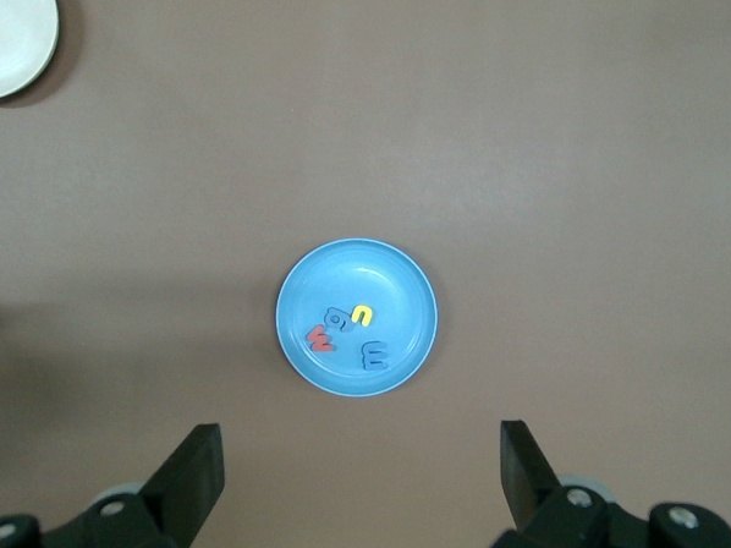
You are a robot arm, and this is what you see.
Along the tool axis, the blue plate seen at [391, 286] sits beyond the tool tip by forty-three centimetres.
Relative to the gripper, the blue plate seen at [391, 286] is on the right.
